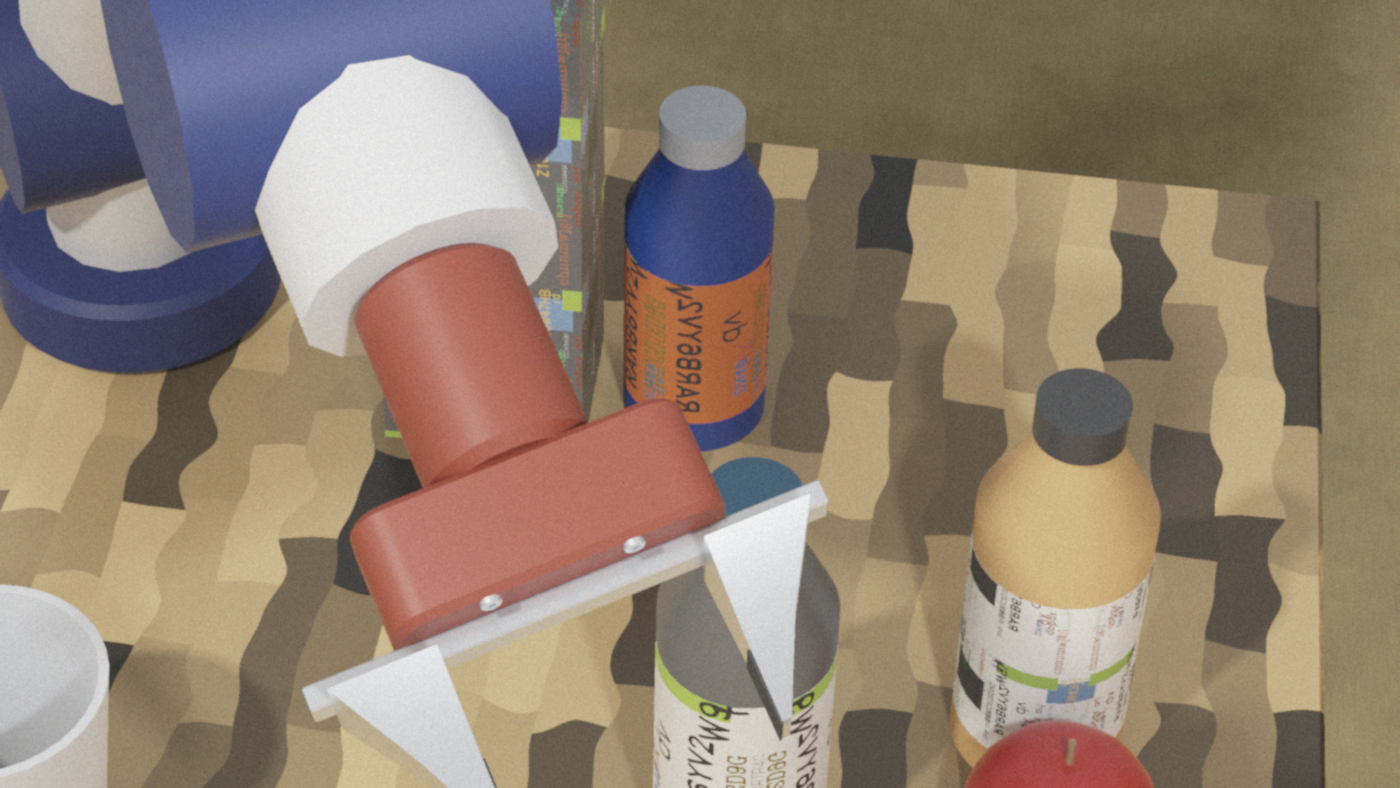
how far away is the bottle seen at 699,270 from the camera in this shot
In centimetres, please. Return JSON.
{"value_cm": 111.2}
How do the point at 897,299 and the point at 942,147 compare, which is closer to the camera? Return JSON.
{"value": "point at 897,299"}
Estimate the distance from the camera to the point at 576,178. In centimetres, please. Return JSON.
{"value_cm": 107.8}
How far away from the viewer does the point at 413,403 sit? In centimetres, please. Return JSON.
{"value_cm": 70.9}
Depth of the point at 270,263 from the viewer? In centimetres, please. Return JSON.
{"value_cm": 121.1}
